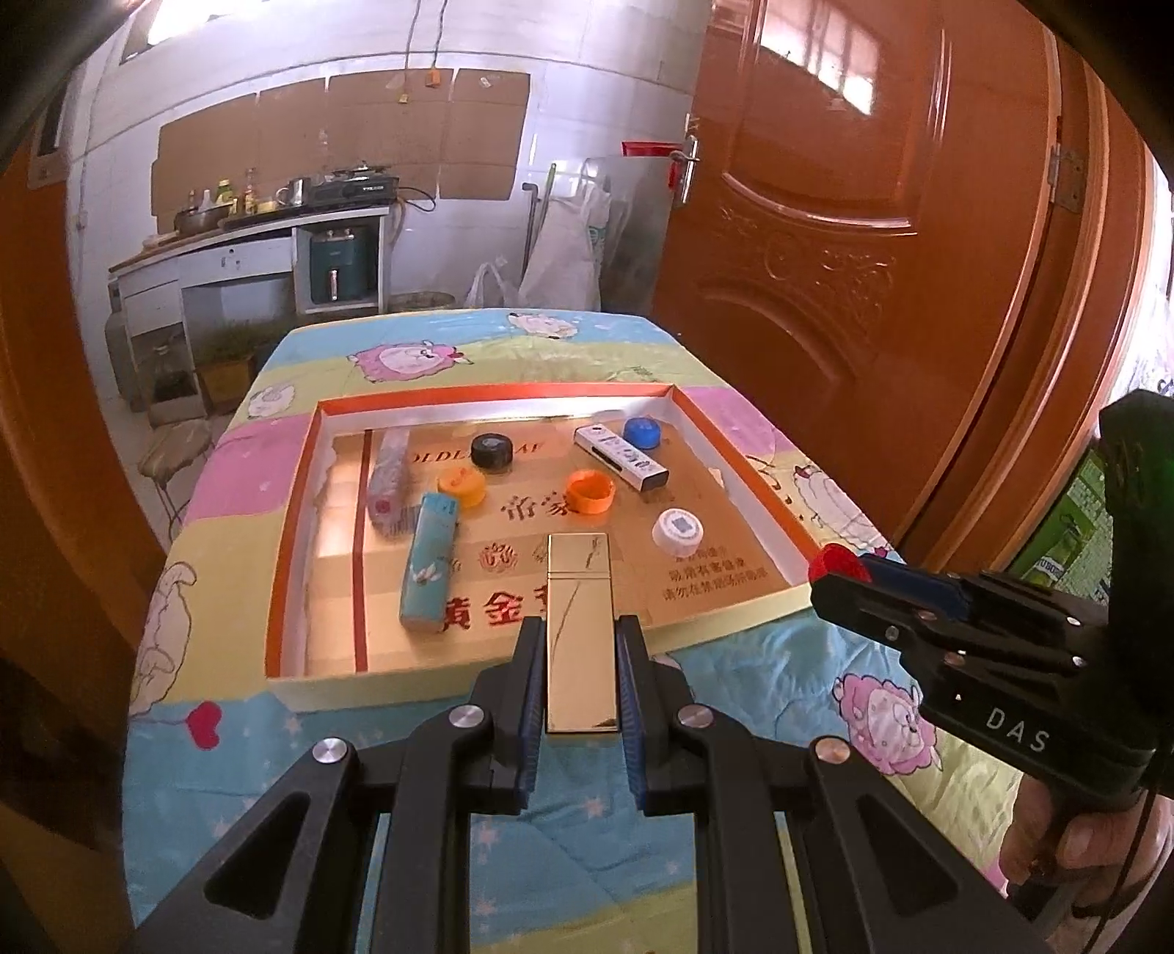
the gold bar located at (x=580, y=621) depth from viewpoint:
0.114 meters
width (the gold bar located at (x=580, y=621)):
0.017 meters
